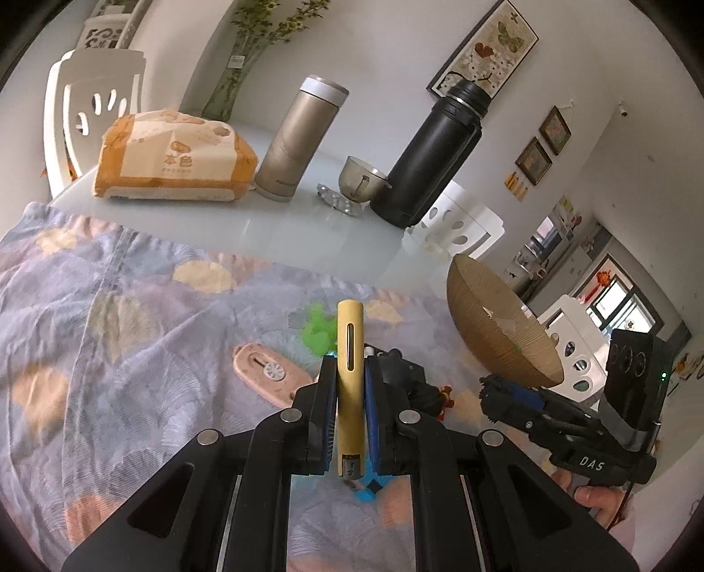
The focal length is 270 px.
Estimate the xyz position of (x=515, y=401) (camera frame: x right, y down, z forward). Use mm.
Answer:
(114, 74, 149)

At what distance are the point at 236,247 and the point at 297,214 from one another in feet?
0.503

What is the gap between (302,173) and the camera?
0.386 meters

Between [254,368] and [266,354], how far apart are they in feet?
0.049

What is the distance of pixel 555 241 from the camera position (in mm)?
3764

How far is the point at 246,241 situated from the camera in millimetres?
275

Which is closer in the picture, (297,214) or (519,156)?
(297,214)

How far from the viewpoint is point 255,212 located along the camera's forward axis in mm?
331

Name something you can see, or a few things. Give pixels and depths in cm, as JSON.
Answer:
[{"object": "flowered cloth", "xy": [132, 317], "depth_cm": 13.8}, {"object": "pink case", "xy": [269, 374], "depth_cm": 16.7}, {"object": "yellow utility knife", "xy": [350, 335], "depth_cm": 11.1}]

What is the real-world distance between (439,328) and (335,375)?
0.922 feet

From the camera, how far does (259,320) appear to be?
205 mm

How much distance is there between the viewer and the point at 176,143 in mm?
215

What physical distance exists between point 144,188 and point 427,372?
36.5cm

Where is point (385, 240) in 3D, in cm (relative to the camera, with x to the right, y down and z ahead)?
(6.8, -9.9, 49.9)

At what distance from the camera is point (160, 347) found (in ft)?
0.458

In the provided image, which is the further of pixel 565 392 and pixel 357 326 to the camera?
pixel 565 392

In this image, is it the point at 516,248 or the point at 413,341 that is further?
the point at 516,248

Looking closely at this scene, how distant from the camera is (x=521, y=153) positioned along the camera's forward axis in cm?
102.6
